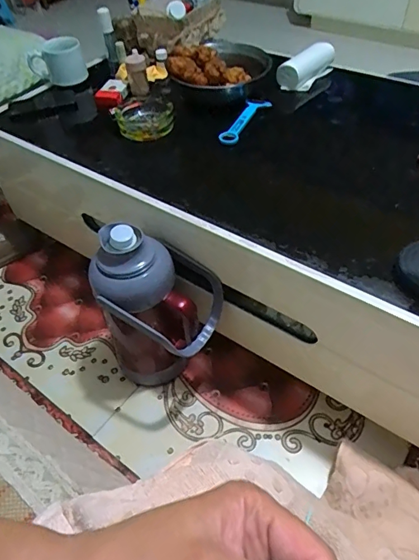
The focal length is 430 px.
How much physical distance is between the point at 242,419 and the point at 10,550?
2.487 ft

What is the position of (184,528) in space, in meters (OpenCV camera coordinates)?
(-0.010, 0.095, 0.166)

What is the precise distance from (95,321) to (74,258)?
25.3 cm

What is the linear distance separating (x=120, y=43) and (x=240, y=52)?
32.3 centimetres

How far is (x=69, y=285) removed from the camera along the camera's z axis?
3.837 feet

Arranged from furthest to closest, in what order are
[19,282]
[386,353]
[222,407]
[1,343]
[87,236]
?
[87,236] > [19,282] > [1,343] > [222,407] > [386,353]

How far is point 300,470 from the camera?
82.6cm

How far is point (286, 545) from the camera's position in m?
0.169

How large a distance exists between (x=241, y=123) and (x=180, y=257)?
34.6 centimetres

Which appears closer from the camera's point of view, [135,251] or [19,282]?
[135,251]

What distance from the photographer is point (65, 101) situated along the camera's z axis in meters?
1.098

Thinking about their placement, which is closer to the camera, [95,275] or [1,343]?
[95,275]

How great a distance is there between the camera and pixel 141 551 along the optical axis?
0.158 meters

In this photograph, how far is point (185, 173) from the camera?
3.298 feet

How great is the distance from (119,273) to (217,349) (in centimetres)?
36.6

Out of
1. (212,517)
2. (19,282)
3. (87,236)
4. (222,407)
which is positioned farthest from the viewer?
(87,236)

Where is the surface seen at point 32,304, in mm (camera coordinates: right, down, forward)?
(-458, 64, 1123)

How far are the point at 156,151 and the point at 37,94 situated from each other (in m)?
0.382

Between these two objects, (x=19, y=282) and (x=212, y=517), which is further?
(x=19, y=282)

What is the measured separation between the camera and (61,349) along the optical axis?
3.386 feet

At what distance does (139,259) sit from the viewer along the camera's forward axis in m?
0.732

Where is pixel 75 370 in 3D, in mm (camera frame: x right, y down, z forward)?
(-310, 210, 1004)

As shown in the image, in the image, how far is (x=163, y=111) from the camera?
95.8cm
